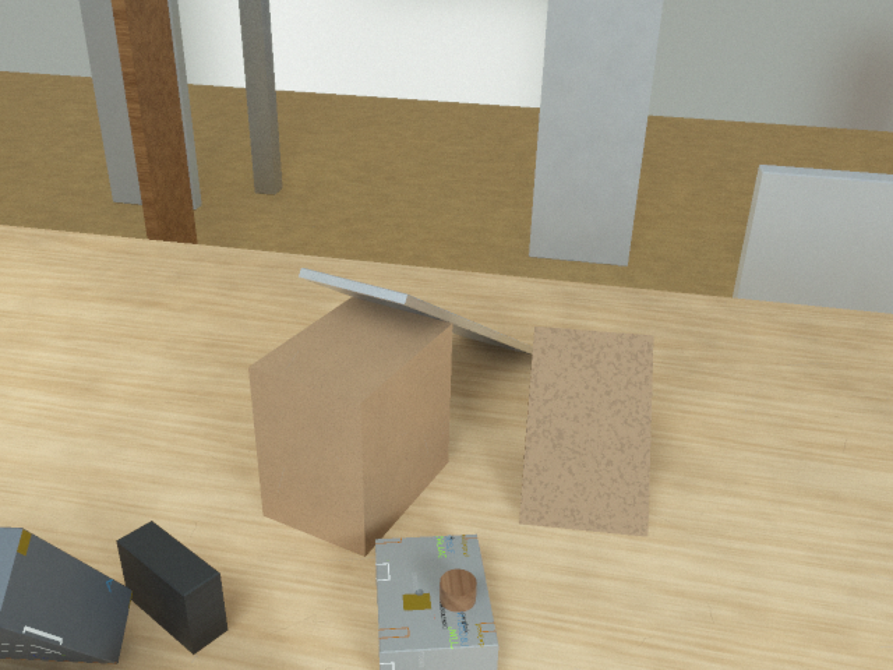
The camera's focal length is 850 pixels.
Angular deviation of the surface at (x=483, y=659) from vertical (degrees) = 0 deg
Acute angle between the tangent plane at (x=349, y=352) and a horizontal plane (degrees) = 0 deg
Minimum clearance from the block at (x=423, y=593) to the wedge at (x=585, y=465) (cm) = 4.4cm
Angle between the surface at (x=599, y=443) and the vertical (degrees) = 48 deg
